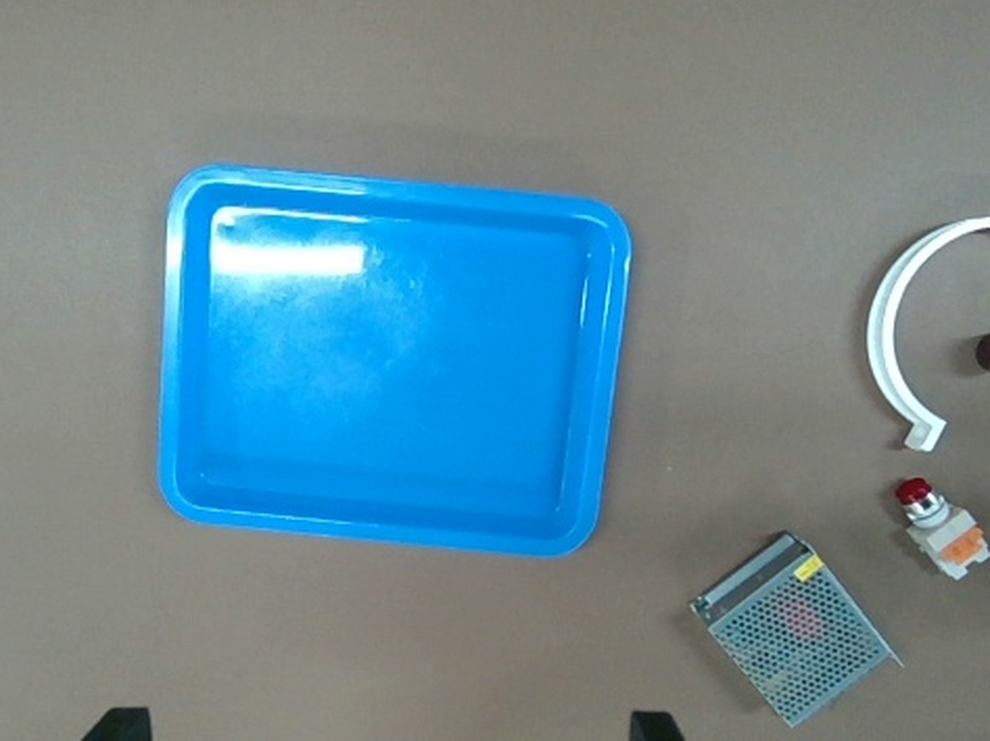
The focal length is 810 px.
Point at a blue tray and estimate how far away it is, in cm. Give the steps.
Position in the image: (395, 351)
Opposite edges: (165, 338), (612, 382)
Span in the image = √((612 - 165)² + (382 - 338)²) = 449 px
True span ≈ 33.1 cm
Distance from the camera = focal length × true span / span in the image = 810 × 33.1 / 449 = 59.7 cm
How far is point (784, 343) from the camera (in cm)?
61.6
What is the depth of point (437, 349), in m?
0.62
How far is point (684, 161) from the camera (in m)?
0.60
